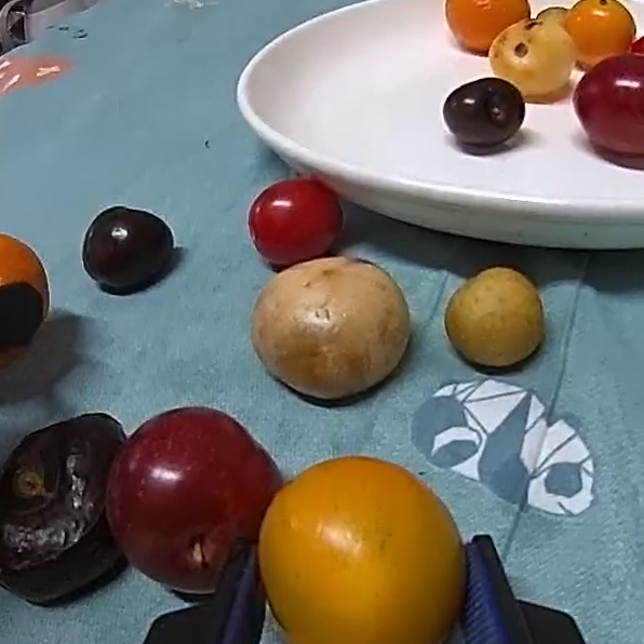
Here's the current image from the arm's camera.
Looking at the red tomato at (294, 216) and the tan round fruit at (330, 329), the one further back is the red tomato.
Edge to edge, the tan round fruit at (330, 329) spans 40 millimeters.
